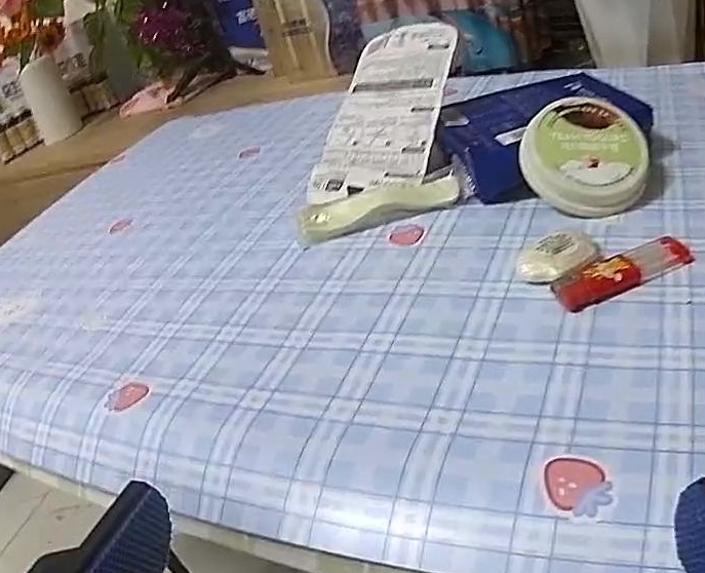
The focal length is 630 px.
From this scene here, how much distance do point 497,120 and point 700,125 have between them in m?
0.182

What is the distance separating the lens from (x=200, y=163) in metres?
0.693

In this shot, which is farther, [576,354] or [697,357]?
[576,354]

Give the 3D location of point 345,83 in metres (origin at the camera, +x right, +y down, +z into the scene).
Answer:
(-0.015, -0.312, 0.944)

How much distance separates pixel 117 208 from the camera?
0.655m

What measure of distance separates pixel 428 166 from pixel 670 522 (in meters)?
0.331

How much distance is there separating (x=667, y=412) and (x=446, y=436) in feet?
0.320

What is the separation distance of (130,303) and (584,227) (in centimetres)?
32.7

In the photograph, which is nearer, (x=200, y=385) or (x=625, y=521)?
(x=625, y=521)

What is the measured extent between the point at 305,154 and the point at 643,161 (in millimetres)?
343

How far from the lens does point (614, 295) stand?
1.038 feet

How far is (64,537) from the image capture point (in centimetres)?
93.9

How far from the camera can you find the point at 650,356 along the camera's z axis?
0.895 ft

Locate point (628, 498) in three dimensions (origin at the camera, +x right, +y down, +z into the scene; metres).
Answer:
(0.104, 0.081, 0.215)

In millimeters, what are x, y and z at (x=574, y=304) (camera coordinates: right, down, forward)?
(114, 9, 312)

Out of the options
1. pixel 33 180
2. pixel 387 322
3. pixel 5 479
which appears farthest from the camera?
pixel 33 180

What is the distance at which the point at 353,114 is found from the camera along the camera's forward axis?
0.523 meters

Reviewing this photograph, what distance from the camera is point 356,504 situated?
0.259m

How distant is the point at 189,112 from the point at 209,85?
6.35 inches

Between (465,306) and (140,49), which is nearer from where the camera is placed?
(465,306)

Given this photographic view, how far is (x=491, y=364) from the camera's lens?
0.987ft

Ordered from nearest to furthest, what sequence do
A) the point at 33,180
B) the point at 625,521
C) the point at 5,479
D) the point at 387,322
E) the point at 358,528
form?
the point at 625,521 → the point at 358,528 → the point at 387,322 → the point at 5,479 → the point at 33,180

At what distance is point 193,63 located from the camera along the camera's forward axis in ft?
3.905
